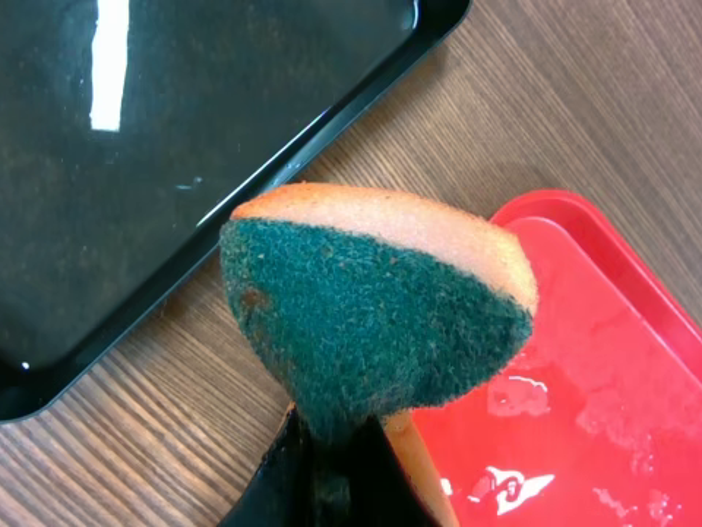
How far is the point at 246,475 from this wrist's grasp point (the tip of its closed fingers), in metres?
0.171

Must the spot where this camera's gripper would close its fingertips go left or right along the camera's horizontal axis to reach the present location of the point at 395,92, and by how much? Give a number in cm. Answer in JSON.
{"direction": "right", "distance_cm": 2.6}

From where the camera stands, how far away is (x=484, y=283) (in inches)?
2.99

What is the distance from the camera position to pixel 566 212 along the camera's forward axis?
0.263 metres

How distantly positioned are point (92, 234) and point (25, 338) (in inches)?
2.13

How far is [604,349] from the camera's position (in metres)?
0.291

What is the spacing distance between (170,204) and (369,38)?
0.122 meters

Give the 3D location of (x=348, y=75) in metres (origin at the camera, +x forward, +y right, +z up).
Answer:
(0.226, -0.001, 0.089)

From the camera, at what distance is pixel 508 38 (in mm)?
251

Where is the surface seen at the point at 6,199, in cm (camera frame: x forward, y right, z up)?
(19.3, -14.5, 2.7)

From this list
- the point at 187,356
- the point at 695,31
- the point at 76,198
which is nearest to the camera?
the point at 76,198

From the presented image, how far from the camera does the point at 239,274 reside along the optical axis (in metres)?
0.079

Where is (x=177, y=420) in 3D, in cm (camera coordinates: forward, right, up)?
(22.8, -8.5, -7.7)

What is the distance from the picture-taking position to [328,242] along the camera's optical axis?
0.247ft

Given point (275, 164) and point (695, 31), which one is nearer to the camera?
point (275, 164)

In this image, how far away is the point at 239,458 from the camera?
0.238 m

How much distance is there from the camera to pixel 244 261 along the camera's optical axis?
7.8 cm

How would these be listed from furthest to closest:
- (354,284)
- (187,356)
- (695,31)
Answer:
(695,31), (187,356), (354,284)

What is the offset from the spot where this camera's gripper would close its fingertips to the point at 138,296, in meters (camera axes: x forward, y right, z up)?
(0.115, -0.092, 0.019)

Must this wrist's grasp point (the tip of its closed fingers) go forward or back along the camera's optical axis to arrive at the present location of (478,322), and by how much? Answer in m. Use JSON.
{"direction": "back", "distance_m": 0.018}

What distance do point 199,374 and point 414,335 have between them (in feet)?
0.583

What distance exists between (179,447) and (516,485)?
0.647 ft

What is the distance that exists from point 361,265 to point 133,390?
18.8 centimetres

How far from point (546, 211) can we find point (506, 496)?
170mm

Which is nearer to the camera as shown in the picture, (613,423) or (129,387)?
(129,387)

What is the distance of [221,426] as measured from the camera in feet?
0.767

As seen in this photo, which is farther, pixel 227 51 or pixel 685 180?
pixel 685 180
